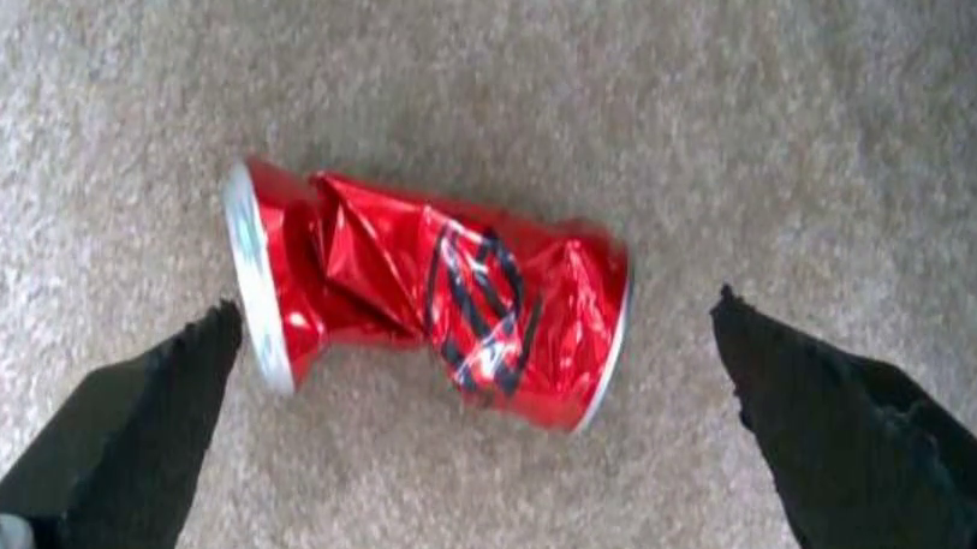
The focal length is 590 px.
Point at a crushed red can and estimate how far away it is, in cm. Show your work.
Location: (434, 288)
Edges: (234, 268), (623, 344)
Size in the image = √((623 - 234)² + (344 - 268)²) = 396 px
Actual size ≈ 11.0 cm
Depth = focal length · actual size / size in the image = 590 · 11.0 / 396 = 16.4 cm
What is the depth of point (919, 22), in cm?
26.0
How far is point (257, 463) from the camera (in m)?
0.196
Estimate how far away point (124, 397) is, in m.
0.090
